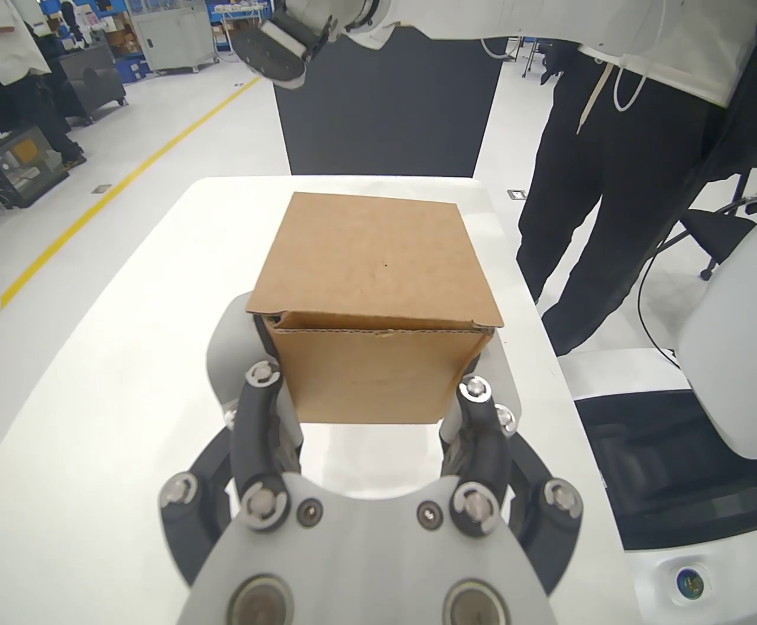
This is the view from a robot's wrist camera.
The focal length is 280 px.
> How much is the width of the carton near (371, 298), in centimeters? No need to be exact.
8 centimetres
